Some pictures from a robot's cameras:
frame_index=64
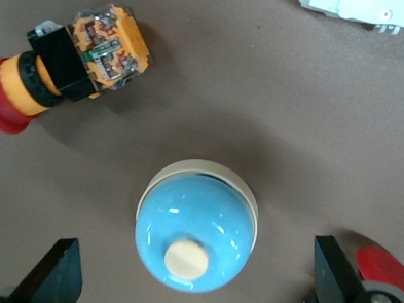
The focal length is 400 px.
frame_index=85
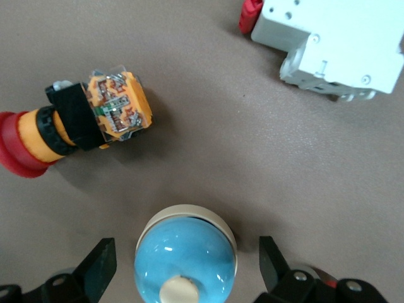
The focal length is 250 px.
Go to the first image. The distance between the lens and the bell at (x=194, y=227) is 179 mm.
